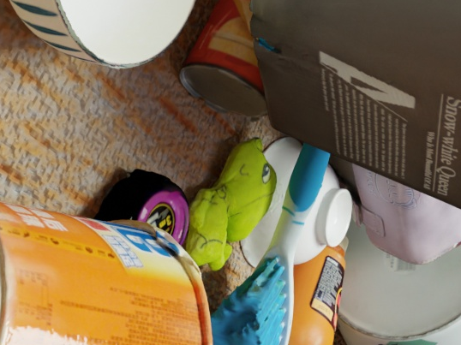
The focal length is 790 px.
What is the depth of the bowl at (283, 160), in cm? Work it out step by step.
Opposite edges: (294, 139), (294, 265)
True span: about 10.9 cm
Span in the image = 265 - 139 = 126 px
Depth = focal length * true span / span in the image = 790 * 10.9 / 126 = 68.3 cm
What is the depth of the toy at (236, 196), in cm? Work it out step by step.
Opposite edges: (266, 160), (190, 255)
True span: about 9.3 cm
Span in the image = sqrt((266 - 190)^2 + (255 - 160)^2) = 122 px
Depth = focal length * true span / span in the image = 790 * 9.3 / 122 = 60.2 cm
